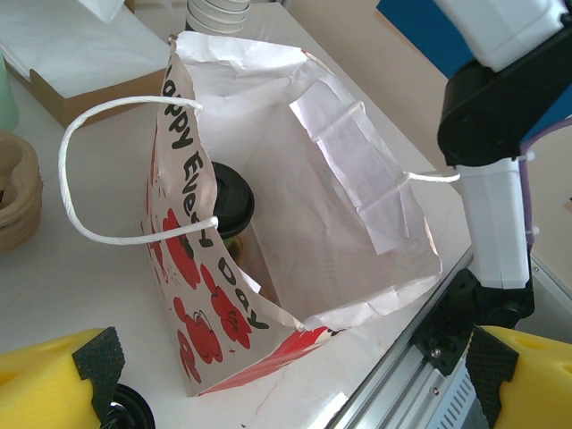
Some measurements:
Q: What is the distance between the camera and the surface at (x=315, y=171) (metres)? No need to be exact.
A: 0.31
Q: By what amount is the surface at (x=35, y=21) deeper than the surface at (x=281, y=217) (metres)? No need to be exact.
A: 0.09
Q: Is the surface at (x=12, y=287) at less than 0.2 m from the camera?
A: No
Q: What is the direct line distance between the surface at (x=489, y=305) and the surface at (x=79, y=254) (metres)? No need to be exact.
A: 0.50
